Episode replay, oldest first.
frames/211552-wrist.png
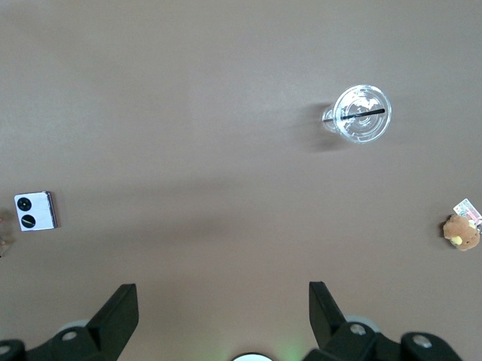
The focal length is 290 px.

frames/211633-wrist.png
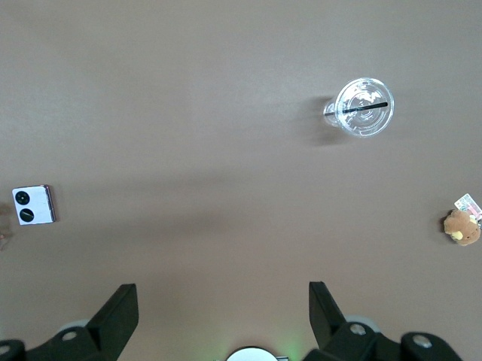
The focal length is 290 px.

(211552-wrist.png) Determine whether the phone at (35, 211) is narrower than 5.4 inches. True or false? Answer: True
